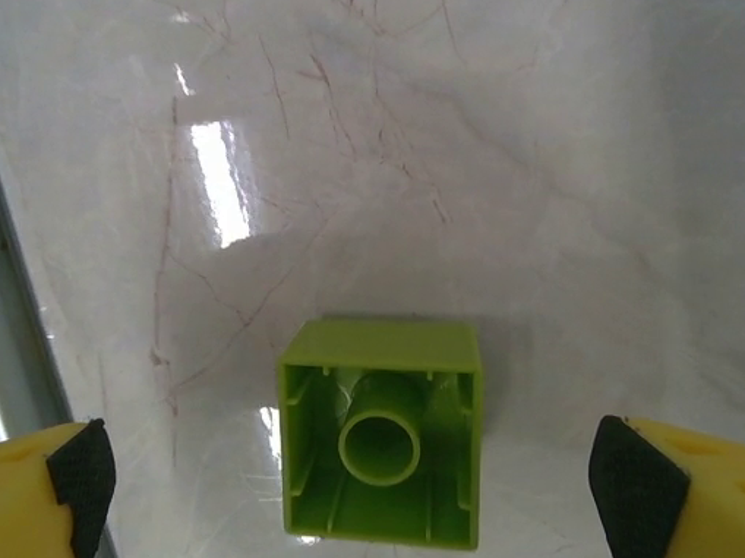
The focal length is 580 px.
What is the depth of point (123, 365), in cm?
12.1
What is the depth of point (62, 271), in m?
0.12
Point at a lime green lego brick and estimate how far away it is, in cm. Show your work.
Pixel: (379, 390)
Edge pixels: (375, 541), (382, 320)
Apparent size = sqrt((382 - 375)^2 + (541 - 320)^2) = 221 px
Real size: about 3.6 cm
Depth = focal length * real size / apparent size = 580 * 3.6 / 221 = 9.4 cm
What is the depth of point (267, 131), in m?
0.11
